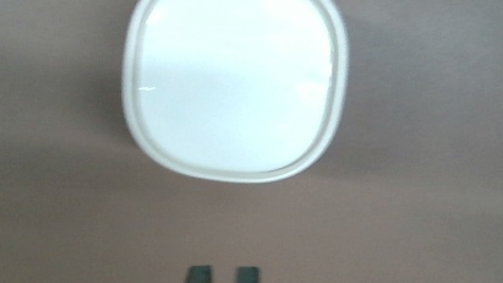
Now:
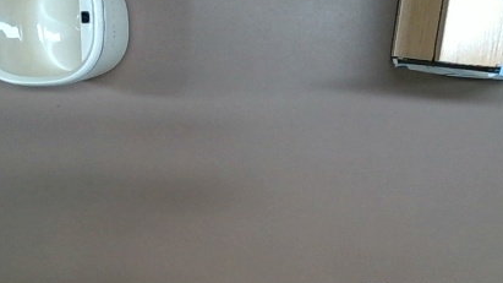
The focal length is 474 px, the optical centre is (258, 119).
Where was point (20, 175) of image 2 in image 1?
[111, 276]
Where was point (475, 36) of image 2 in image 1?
out of view
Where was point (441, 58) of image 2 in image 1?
out of view
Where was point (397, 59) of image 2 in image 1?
out of view
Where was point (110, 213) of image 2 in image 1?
out of view
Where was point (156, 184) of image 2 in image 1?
out of view
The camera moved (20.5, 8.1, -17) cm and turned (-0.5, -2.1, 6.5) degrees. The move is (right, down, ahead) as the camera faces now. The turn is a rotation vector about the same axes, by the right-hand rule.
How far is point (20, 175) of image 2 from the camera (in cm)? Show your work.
Same point in image 1: (111, 276)
Lens distortion: small
Without the rotation = (111, 276) rotated by (0.5, 2.1, -6.5) degrees = (148, 284)
Parallax in x = 148 − 20 = 128 px
Pixels from centre = 148 − 258 = -110 px
Depth = (focal length × move right − pixels from centre × move ahead) / parallax = (474 × 20.5 − (-110) × (-17)) / 128 = (9717 − 1870) / 128 = 7847 / 128 = 61.3 cm
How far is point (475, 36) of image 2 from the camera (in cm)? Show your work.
Same point in image 1: out of view, so can't triangulate
Depth by eye ≈ 41.8 cm
